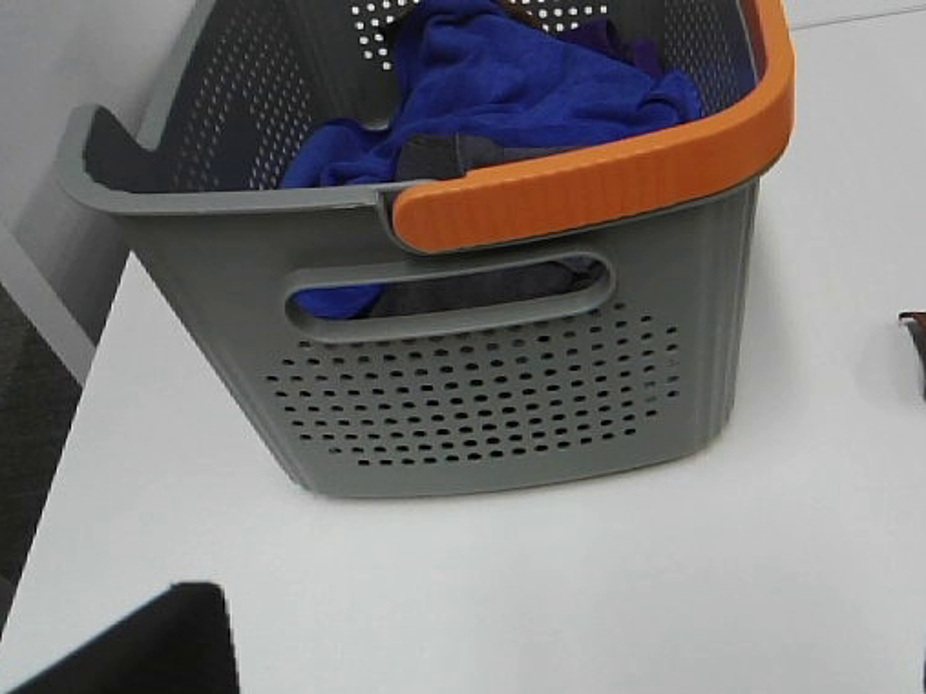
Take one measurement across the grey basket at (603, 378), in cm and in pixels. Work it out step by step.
Physical size ~ 29.4 cm
Edges: (83, 108), (720, 427)
Size in pixels = sqrt((720 - 83)**2 + (427 - 108)**2) = 712 px
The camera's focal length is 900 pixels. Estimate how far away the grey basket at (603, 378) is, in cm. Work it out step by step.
Distance from the camera = focal length * physical size / size in pixels = 900 * 29.4 / 712 = 37.2 cm
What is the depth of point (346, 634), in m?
0.40
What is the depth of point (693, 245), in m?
0.33
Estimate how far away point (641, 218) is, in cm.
30.4
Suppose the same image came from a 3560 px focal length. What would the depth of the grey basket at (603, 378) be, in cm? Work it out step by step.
Distance from the camera = focal length * physical size / size in pixels = 3560 * 29.4 / 712 = 147.0 cm
